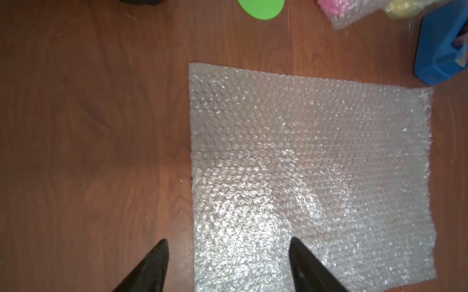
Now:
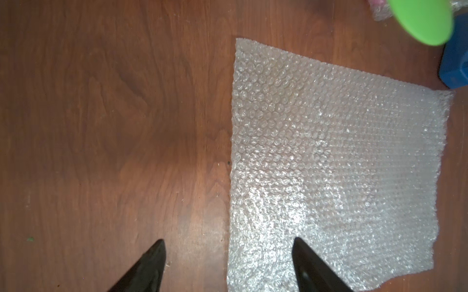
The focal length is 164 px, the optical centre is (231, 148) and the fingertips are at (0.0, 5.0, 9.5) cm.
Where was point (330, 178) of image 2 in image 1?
[302, 187]
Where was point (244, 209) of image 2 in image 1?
[209, 223]
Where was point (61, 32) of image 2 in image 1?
[31, 76]
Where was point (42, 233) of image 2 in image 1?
[14, 255]
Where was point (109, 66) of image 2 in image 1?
[73, 101]
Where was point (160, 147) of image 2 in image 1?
[123, 168]
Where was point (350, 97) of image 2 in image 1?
[315, 104]
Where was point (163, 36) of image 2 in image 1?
[122, 69]
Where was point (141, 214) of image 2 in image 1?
[106, 233]
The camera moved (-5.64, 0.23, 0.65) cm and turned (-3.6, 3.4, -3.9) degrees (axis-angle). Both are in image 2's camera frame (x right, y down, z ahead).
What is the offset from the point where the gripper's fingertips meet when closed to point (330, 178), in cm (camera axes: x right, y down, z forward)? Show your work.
Same point in image 1: (302, 187)
Lens distortion: small
With the camera's turn undone = (302, 187) rotated by (3.6, -3.4, 3.9) degrees = (288, 180)
Shift in x = 288 - 330 = -42 px
Pixels from centre = 288 - 231 = 57 px
Depth = (focal length * move right - pixels from centre * move ahead) / shift = (164 * (-5.64) - 57 * 0.65) / (-42) = (-924.96 - 37.05) / (-42) = -962.01 / (-42) = 22.9 cm
Right of the camera ~ 14.0 cm
Down from the camera ~ 4.0 cm
From the fingertips = (right, down, depth) - fingertips = (14.0, 4.0, 22.9) - (0.0, 5.0, 9.5) = (14.0, -1.0, 13.4) cm
Between the fingers? no
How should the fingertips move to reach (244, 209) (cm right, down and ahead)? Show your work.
Same point in image 1: (209, 223)
Lens distortion: small
With the camera's turn undone = (209, 223) rotated by (3.6, -3.4, 3.9) degrees = (195, 210)
Shift in x = 195 - 244 = -49 px
Pixels from centre = 195 - 231 = -36 px
Depth = (focal length * move right - pixels from centre * move ahead) / shift = (164 * (-5.64) - (-36) * 0.65) / (-49) = (-924.96 - (-23.4)) / (-49) = -901.56 / (-49) = 18.4 cm
Right of the camera ~ 1.5 cm
Down from the camera ~ 6.4 cm
From the fingertips = (right, down, depth) - fingertips = (1.5, 6.4, 18.4) - (0.0, 5.0, 9.5) = (1.5, 1.4, 8.9) cm
Between the fingers? no
